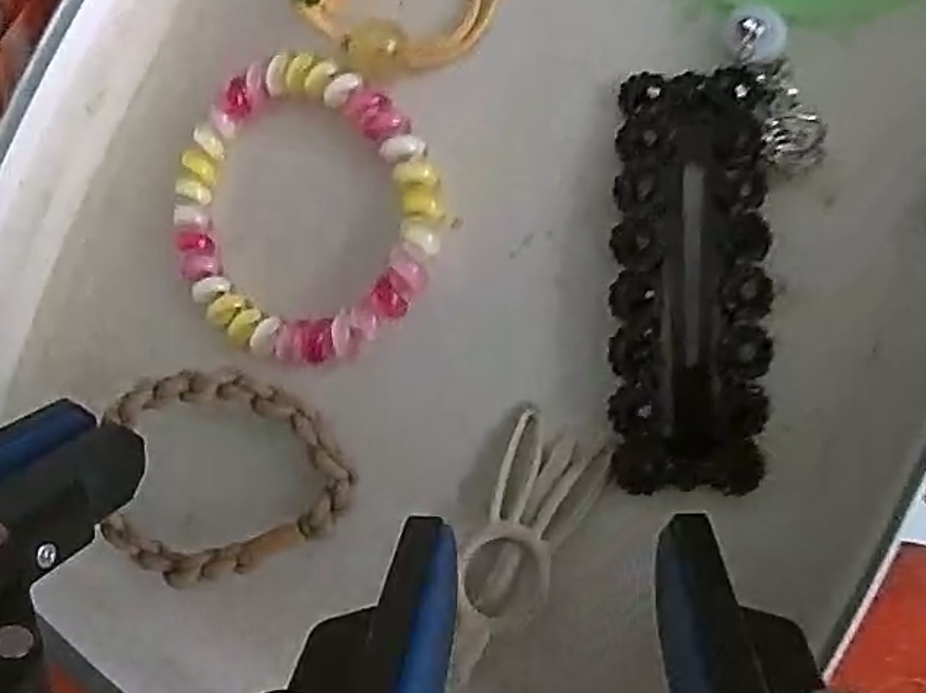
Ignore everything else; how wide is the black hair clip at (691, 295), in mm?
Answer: Around 28 mm.
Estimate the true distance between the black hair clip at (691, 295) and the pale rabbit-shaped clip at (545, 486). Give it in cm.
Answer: Around 4.5 cm.
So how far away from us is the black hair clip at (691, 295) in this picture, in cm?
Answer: Around 16.1 cm.
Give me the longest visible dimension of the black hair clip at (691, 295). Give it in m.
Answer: Around 0.079 m.
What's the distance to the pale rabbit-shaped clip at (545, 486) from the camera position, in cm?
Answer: Around 16.9 cm.
